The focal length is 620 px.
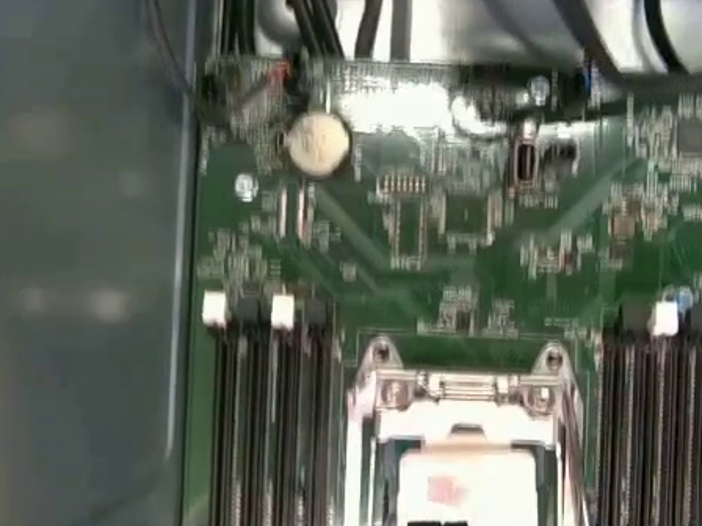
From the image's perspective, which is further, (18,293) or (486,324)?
(486,324)

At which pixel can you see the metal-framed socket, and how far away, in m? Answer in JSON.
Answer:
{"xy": [378, 453], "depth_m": 0.195}

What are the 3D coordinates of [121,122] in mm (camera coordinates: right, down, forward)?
(-57, -35, 162)

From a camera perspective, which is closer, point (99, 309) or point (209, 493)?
point (99, 309)

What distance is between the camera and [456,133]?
8.02 inches

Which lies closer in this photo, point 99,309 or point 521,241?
point 99,309

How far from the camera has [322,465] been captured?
197mm

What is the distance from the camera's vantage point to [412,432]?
19.2 centimetres

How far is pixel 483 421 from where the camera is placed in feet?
0.623

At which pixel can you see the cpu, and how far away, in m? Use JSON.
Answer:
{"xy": [466, 497], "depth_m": 0.186}

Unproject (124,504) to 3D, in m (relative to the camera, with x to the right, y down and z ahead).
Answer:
(-0.061, 0.065, 0.168)

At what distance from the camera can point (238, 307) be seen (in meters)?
0.188

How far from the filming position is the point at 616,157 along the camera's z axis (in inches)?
7.83

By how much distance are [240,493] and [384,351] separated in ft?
0.211

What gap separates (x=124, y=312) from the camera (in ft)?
0.545

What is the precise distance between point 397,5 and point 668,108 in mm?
100

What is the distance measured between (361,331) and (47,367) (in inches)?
3.77

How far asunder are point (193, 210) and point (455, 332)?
95mm

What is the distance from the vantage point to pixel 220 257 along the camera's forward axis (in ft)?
0.679
